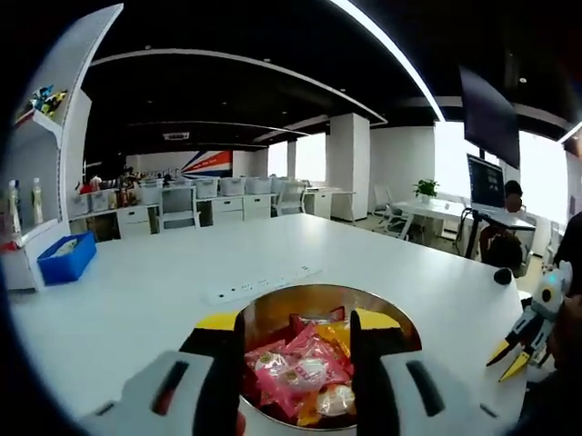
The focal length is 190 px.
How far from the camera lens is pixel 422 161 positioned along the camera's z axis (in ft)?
12.137

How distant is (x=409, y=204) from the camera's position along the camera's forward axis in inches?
82.59

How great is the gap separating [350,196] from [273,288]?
378.8 centimetres

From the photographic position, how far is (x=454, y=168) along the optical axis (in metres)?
3.078

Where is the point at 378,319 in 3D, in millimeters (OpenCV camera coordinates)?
(43, 52, 86)

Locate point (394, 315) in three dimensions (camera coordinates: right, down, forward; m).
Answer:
(0.118, 0.115, 0.193)

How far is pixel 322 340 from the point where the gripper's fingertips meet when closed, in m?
0.096

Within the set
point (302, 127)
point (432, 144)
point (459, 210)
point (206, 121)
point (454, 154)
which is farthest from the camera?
point (302, 127)

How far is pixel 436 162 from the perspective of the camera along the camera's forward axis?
11.231 feet

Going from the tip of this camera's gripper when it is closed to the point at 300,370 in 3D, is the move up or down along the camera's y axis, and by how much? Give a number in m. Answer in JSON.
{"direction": "down", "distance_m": 0.080}

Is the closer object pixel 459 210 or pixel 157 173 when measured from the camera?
pixel 459 210

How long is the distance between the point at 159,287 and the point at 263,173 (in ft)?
21.508

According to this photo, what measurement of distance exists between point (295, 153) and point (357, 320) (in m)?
6.260

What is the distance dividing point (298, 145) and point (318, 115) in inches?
61.11

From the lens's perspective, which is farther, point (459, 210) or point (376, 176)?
point (376, 176)

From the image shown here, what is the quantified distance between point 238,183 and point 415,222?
230.6cm

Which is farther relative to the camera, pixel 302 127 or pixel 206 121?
pixel 302 127

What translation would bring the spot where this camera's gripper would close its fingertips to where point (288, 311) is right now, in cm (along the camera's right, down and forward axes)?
(-0.9, 7.1, 11.6)

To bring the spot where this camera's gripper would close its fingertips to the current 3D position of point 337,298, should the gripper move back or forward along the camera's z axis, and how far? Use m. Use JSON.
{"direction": "forward", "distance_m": 0.127}

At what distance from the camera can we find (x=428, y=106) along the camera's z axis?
2854mm

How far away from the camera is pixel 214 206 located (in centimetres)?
210.2

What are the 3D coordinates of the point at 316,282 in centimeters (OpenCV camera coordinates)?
(4.3, 14.3, 42.8)

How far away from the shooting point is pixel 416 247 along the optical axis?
64.0 cm

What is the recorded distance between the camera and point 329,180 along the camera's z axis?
4.608 metres

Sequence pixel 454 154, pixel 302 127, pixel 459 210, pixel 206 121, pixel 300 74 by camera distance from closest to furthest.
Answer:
pixel 459 210
pixel 300 74
pixel 454 154
pixel 206 121
pixel 302 127

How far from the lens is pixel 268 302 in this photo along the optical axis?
0.230m

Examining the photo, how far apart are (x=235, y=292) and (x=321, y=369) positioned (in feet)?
0.938
